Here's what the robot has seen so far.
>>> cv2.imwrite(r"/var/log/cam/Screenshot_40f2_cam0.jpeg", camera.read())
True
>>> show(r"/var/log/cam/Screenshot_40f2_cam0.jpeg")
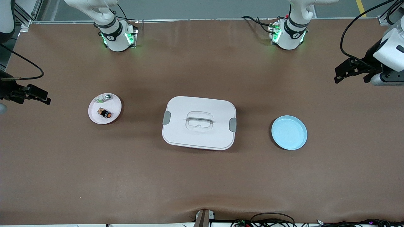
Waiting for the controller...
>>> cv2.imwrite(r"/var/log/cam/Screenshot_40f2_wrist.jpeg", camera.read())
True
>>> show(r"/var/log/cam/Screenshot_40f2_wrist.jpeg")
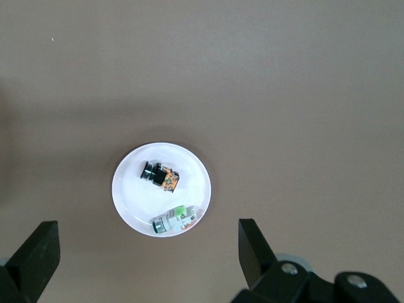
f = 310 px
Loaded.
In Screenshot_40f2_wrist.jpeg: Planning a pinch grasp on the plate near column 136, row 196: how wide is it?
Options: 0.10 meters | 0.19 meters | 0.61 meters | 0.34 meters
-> 0.19 meters
